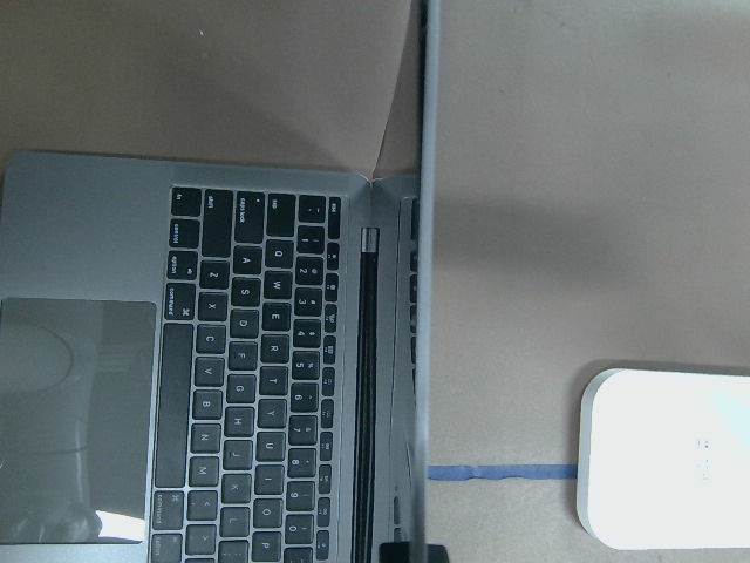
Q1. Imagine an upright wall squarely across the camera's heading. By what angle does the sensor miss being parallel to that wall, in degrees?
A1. 78 deg.

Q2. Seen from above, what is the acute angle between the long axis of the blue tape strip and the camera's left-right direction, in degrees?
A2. 3 deg.

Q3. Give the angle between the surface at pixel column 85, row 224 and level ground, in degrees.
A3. 1 deg.

